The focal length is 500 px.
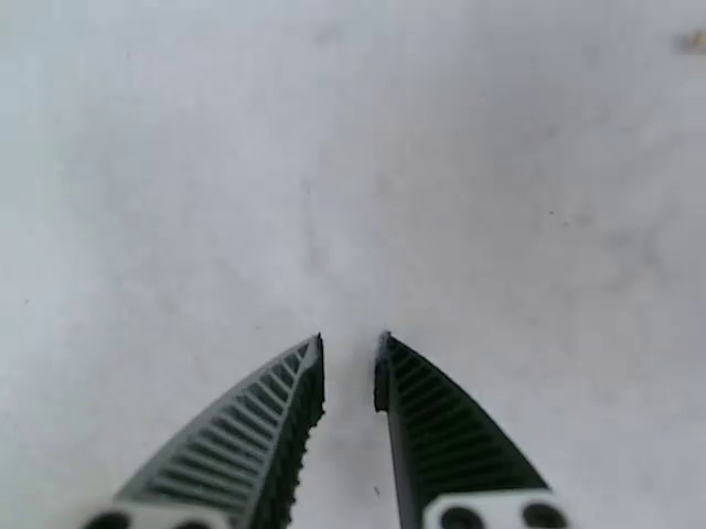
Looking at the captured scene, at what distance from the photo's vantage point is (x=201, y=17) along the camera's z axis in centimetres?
17.3

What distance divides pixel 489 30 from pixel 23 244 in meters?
0.18

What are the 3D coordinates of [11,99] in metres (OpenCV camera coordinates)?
(-0.133, -0.064, 0.193)

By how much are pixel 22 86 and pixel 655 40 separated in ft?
0.71

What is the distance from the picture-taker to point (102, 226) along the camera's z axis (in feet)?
0.61

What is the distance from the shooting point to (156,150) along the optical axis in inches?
7.02

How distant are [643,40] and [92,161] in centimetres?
18.4

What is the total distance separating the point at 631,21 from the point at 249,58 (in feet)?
0.38

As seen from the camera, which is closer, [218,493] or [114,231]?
[218,493]

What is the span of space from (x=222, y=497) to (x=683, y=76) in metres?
0.15

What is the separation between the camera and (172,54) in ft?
0.58

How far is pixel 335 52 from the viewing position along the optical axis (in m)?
0.16

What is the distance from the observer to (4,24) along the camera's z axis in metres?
0.19

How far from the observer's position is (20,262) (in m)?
0.19

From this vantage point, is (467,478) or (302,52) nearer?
(467,478)

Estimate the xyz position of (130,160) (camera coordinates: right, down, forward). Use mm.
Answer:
(-80, -38, 181)

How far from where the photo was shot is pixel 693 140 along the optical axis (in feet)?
0.44

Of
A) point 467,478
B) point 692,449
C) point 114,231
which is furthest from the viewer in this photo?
point 114,231

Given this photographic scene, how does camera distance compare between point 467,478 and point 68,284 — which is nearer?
point 467,478

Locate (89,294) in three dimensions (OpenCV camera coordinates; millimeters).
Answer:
(-98, 11, 188)

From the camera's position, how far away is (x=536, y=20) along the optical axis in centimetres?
14.4

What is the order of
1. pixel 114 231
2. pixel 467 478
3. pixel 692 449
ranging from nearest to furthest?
pixel 467 478 → pixel 692 449 → pixel 114 231
